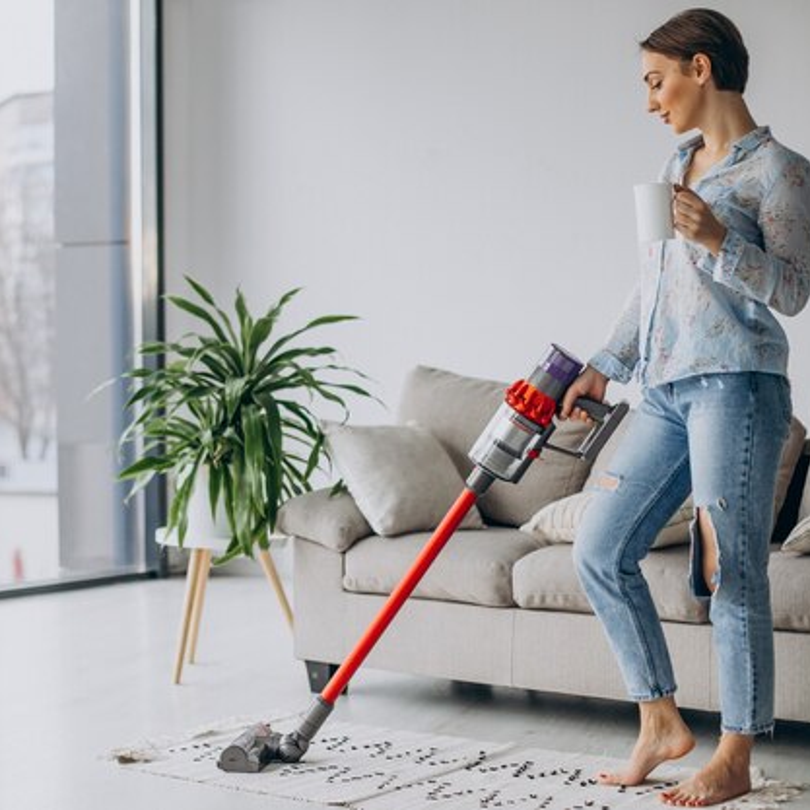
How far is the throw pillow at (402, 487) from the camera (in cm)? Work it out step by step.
Edge pixels: (340, 478), (463, 479)
Actual size ≈ 29.9 cm
Apparent size = √((463 - 340)² + (479 - 478)²) = 123 px
Focal length ≈ 1450 px
Distance = focal length · actual size / apparent size = 1450 · 29.9 / 123 = 352.5 cm
